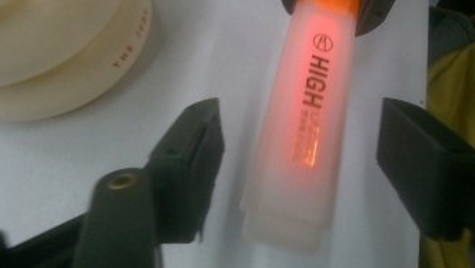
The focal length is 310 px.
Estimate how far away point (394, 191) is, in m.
0.147
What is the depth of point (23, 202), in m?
0.130
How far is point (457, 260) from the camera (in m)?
0.208
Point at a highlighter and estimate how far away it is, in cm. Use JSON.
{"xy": [288, 199], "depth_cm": 8.9}
